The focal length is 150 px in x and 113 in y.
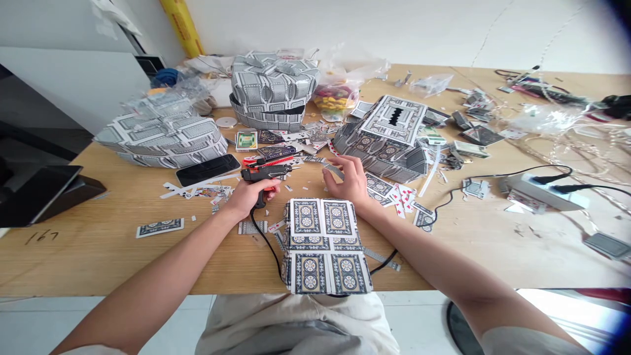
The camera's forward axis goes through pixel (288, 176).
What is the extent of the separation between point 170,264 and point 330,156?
1.472 feet

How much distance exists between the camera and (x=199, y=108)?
51.3cm

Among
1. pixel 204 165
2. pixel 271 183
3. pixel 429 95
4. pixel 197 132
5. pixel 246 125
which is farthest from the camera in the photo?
pixel 429 95

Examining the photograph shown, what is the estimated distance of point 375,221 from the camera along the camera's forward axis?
30.7cm

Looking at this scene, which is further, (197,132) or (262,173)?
(197,132)

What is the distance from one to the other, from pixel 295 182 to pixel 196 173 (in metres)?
0.28

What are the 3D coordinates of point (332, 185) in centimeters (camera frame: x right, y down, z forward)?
(9.4, 2.5, 32.6)

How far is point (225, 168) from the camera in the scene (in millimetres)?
466

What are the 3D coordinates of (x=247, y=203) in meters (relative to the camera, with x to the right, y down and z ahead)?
(-0.073, 0.064, 0.280)

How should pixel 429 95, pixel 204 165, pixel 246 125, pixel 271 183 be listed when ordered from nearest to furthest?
pixel 271 183 → pixel 204 165 → pixel 246 125 → pixel 429 95

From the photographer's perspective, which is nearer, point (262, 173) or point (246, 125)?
point (262, 173)

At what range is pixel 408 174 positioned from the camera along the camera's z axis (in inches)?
14.38

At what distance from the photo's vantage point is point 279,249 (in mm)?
298

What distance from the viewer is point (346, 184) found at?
30.0cm

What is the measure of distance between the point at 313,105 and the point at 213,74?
0.50 meters

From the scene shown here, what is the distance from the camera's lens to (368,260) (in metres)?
0.29

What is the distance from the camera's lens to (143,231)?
1.021 ft

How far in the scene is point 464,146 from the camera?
0.48 metres

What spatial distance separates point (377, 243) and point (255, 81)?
20.54 inches

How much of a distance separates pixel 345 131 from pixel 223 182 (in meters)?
0.38

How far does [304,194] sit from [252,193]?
0.14 m

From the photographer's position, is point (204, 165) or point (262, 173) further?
point (204, 165)

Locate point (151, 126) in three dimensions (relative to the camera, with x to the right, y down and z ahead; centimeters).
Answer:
(-29.8, -14.5, 33.6)
